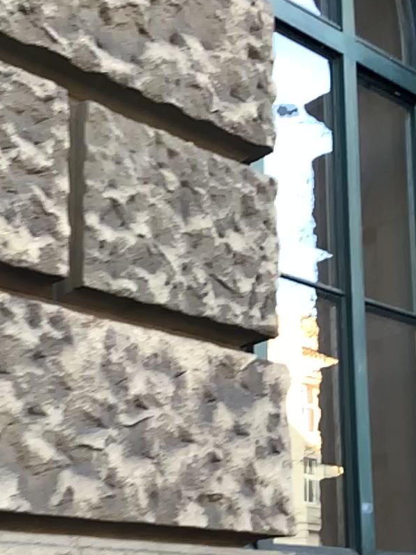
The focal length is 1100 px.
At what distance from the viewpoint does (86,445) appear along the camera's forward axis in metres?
2.31

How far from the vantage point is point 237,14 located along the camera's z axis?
3.01 metres

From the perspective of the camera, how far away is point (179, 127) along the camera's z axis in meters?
2.77

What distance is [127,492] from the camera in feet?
7.73

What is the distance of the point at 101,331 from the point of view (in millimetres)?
2438

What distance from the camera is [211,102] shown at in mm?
2863

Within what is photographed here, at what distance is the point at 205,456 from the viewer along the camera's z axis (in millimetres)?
2549

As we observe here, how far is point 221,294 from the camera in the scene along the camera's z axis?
2.72 m
